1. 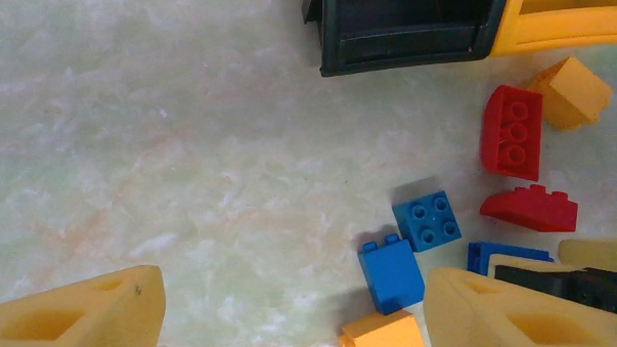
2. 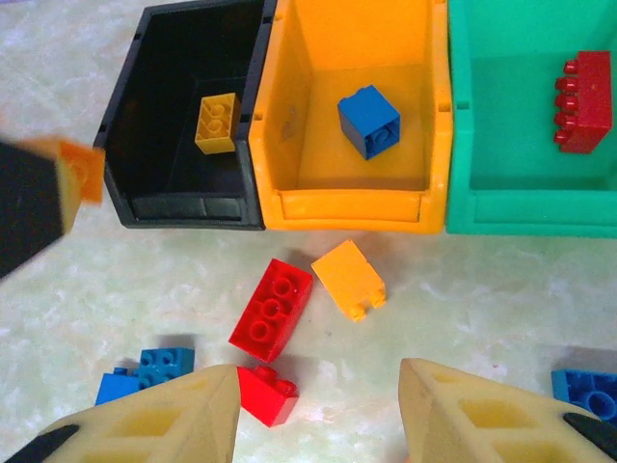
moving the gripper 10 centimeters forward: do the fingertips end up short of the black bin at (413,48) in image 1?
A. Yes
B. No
A. Yes
